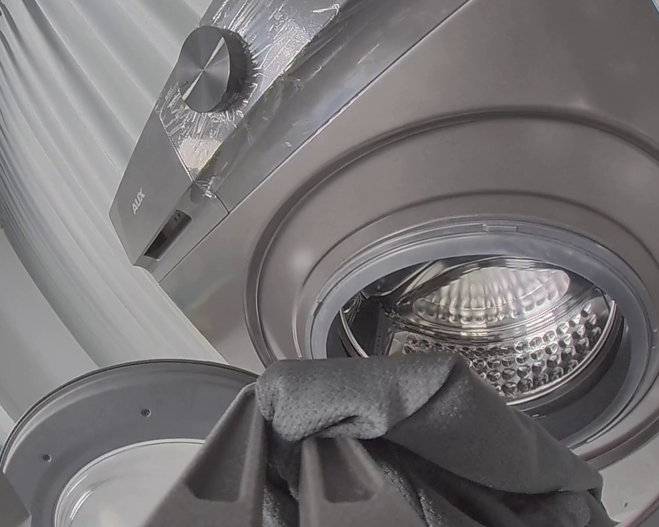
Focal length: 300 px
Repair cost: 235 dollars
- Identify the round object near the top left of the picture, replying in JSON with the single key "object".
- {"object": "control knob"}
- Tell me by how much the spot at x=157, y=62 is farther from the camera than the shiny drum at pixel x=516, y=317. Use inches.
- about 7.4 inches
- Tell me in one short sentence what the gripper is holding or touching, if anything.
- The gripper is holding a dark grey piece of fabric.
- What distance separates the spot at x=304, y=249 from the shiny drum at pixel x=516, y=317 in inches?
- about 17.7 inches
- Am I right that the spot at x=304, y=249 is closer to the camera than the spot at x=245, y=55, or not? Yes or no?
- no
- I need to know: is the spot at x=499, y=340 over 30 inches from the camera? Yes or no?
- no
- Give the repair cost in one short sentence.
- The repair cost is 235 dollars.
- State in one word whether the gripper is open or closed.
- Closed
